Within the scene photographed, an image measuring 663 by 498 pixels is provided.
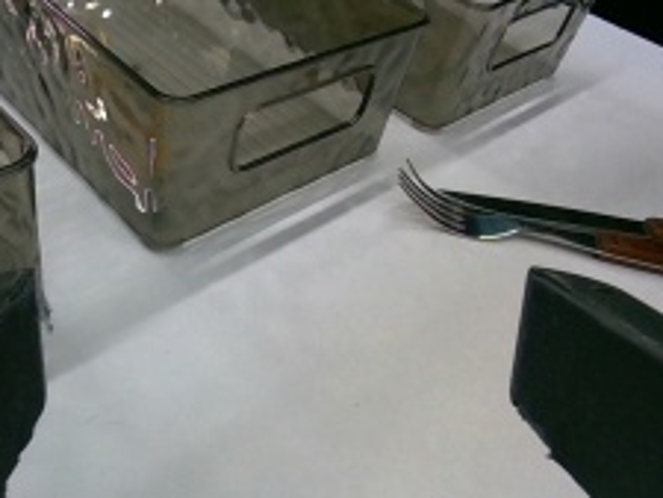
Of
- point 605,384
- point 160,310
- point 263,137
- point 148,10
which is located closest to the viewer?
point 605,384

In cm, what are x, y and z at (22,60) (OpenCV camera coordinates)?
(-14.4, -8.8, 28.0)

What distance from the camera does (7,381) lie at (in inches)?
3.08

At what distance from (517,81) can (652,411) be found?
1.262 ft

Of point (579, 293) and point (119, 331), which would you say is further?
point (119, 331)

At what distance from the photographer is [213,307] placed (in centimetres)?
25.2

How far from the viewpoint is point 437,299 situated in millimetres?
287

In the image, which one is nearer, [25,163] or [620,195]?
[25,163]

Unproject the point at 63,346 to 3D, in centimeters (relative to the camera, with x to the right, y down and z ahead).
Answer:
(-9.8, 3.6, 22.1)

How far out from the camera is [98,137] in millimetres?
256

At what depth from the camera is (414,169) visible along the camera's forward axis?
0.35m

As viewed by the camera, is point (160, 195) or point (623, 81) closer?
point (160, 195)

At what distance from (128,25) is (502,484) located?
33.6cm

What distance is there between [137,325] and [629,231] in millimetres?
245

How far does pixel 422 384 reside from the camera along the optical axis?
252 mm

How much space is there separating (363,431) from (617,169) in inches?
9.98

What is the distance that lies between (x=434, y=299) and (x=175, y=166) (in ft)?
0.41

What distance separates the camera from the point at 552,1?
15.29 inches

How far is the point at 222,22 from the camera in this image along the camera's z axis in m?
0.41

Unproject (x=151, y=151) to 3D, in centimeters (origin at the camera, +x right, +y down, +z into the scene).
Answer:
(-6.7, -3.6, 23.1)

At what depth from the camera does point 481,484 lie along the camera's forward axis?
0.746 feet

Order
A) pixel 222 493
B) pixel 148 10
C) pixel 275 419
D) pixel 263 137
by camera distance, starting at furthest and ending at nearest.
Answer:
1. pixel 148 10
2. pixel 263 137
3. pixel 275 419
4. pixel 222 493

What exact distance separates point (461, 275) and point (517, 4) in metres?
0.15
